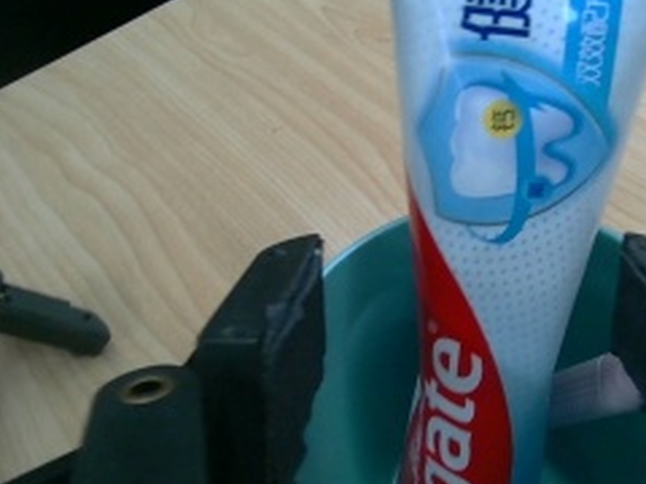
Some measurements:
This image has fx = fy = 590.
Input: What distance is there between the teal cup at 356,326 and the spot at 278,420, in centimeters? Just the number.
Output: 6.9
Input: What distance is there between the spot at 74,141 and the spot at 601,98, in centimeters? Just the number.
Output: 33.7
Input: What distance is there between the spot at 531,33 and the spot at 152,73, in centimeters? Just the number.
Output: 34.9
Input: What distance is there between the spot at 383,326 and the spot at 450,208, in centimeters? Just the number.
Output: 6.2
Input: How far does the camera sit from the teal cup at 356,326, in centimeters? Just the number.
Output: 14.3
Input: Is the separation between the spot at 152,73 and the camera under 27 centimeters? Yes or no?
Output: no
